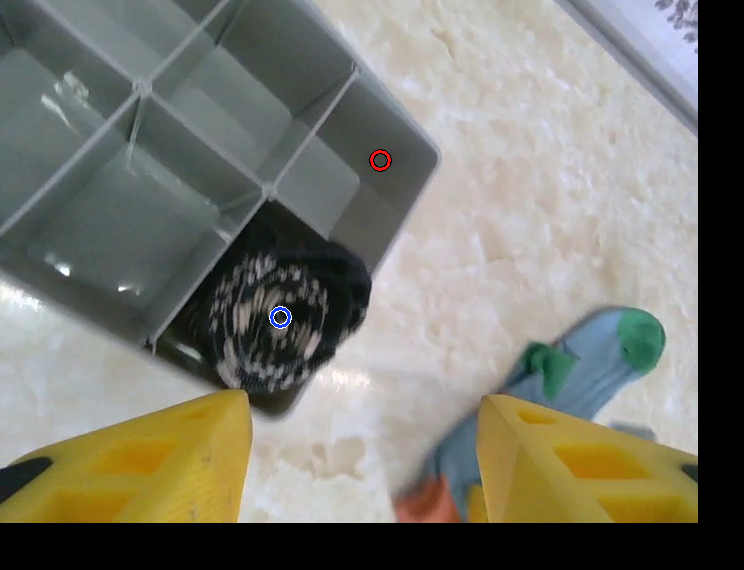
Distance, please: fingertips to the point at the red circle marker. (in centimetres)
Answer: 19.6
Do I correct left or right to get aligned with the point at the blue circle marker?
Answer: left
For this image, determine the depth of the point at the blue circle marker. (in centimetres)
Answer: 18.0
